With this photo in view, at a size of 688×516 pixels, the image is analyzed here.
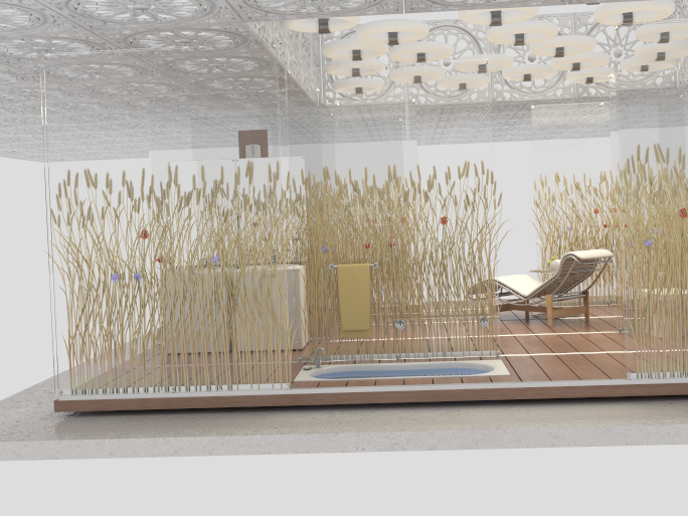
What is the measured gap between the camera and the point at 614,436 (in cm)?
590

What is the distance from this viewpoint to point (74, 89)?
22.1 feet

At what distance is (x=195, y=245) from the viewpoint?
22.1 ft

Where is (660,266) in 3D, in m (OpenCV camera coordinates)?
(2.31, 0.06, 6.48)

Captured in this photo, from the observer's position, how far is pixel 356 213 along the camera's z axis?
7872 mm

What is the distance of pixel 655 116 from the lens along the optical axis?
643 cm

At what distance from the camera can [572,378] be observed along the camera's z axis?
22.0 feet

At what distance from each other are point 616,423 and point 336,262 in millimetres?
2914

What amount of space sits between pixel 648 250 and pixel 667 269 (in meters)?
0.19

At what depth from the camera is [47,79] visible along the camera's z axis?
674cm

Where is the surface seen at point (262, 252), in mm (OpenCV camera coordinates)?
(-614, -38, 6691)

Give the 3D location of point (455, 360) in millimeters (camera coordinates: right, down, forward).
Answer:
(982, 905, 7896)

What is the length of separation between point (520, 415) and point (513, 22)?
3.75 meters

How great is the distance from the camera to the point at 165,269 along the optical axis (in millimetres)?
6750

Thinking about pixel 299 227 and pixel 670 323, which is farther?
pixel 299 227

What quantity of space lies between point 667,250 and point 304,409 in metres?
2.93

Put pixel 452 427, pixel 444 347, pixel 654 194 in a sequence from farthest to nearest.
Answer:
pixel 444 347, pixel 654 194, pixel 452 427

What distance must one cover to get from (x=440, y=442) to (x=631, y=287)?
185cm

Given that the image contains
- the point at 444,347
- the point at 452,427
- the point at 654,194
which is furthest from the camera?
the point at 444,347

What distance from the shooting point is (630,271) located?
21.3ft

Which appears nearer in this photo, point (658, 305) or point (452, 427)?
point (452, 427)

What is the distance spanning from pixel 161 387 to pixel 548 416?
2.86 metres

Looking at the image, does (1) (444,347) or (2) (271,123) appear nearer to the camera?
(2) (271,123)
